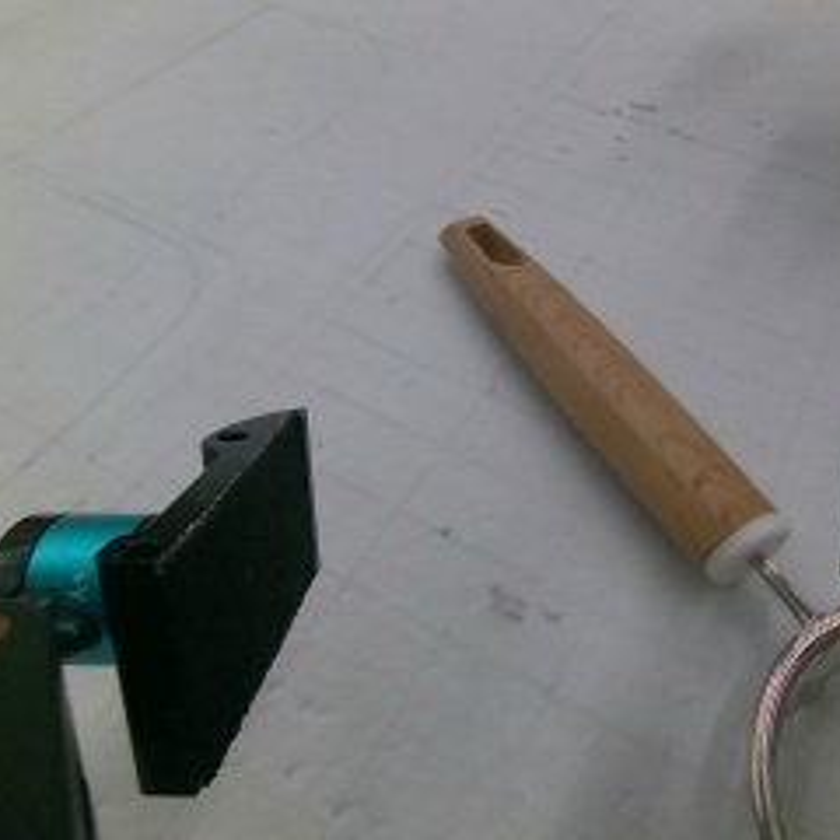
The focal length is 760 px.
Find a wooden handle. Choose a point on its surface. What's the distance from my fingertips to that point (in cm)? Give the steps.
Where the fingertips would meet: at (577, 463), depth ≈ 11.2 cm
Wooden handle: at (715, 516), depth ≈ 14.8 cm
Ahead = object depth - fingertip depth = 14.8 - 11.2 = 3.6 cm
Right of the fingertips ≈ 3.0 cm
Down from the fingertips ≈ 1.3 cm
Total distance = √(ahead² + right² + down²) = √(3.6² + 3.0² + 1.3²) = 4.9 cm
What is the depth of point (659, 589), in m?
0.16
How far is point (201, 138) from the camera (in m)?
0.26
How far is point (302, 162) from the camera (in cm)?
24.8
